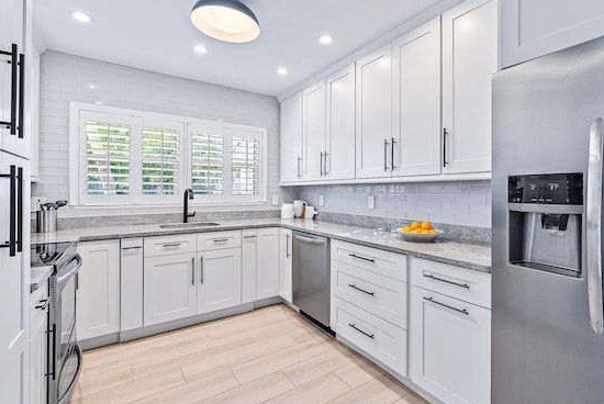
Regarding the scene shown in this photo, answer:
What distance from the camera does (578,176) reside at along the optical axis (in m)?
1.07

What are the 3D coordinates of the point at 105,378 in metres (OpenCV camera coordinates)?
(-1.36, 1.22, 2.25)

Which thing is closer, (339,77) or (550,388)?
(550,388)

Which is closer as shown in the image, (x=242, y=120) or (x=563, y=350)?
(x=563, y=350)

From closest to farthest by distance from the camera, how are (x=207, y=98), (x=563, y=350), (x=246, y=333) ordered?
(x=563, y=350), (x=246, y=333), (x=207, y=98)

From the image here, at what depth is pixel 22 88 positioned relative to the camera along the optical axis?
3.21 feet

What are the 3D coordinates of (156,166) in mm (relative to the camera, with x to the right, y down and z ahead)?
(-1563, -391, 3391)

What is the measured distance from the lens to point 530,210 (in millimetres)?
1207

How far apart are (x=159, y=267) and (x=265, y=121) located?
7.27 feet

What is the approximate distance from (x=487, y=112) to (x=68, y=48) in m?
3.55

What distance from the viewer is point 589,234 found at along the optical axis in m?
1.01

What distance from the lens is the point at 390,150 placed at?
2.49 m

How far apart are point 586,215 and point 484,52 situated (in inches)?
49.4

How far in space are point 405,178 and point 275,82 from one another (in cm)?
210

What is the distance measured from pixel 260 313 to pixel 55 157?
2.47 m

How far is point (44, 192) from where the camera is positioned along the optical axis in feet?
9.63

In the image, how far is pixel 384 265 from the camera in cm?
210

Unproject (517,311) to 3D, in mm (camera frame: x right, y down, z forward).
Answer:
(934, 471, 1275)

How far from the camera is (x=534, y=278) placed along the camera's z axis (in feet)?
3.97

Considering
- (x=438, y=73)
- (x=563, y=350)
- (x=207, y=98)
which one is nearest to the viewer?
(x=563, y=350)

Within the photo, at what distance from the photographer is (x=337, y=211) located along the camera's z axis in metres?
3.61

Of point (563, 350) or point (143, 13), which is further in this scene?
point (143, 13)

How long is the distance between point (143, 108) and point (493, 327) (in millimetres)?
3606
